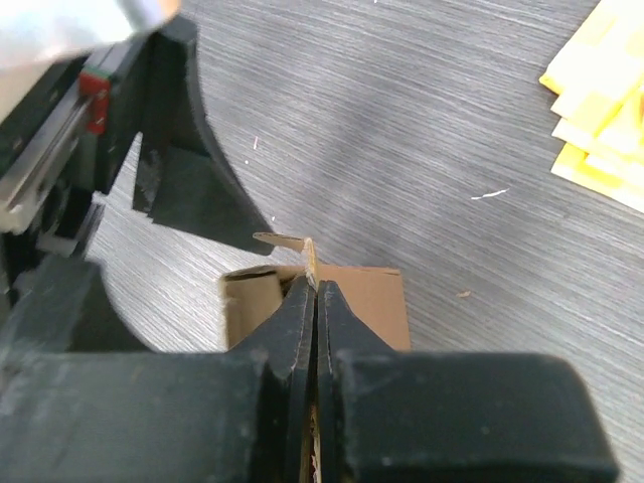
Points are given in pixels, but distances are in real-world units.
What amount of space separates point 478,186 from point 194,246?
0.230 metres

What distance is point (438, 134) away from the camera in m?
0.273

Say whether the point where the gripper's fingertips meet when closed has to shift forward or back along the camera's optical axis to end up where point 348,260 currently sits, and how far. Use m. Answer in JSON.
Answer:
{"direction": "forward", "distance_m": 0.138}

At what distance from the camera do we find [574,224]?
238mm

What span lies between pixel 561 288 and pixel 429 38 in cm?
19.3

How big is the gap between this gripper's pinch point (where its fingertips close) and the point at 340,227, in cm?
14.6

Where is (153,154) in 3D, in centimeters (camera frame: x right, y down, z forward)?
(-7.6, -3.8, 17.4)

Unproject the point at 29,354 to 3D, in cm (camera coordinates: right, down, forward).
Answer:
(-4.9, 1.9, 6.5)

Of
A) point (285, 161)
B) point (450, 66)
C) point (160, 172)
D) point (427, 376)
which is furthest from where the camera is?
point (285, 161)

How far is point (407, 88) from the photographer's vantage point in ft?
0.932

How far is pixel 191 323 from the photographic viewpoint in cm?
33.1

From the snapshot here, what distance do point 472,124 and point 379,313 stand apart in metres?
0.142

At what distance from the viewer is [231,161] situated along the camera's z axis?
0.332 metres

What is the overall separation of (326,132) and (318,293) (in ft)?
0.673

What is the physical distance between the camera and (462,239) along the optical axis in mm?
261

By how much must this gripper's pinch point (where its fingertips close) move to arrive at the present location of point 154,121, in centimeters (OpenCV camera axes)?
(-6.7, -6.7, 1.2)

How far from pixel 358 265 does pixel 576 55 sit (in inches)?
7.41

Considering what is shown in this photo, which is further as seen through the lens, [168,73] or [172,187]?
[172,187]

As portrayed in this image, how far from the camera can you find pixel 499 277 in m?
0.251

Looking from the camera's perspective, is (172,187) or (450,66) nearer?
(172,187)

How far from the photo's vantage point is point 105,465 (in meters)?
0.029

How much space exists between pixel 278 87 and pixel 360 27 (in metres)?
0.079

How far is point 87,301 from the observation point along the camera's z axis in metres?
0.075

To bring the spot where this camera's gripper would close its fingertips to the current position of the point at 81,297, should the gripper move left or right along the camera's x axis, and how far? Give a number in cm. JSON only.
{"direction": "left", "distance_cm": 4.3}

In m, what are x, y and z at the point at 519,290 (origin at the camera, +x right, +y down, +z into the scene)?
(0.123, 0.031, 0.246)

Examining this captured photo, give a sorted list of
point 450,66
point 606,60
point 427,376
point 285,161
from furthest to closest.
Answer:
1. point 285,161
2. point 450,66
3. point 606,60
4. point 427,376

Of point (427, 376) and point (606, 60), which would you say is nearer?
point (427, 376)
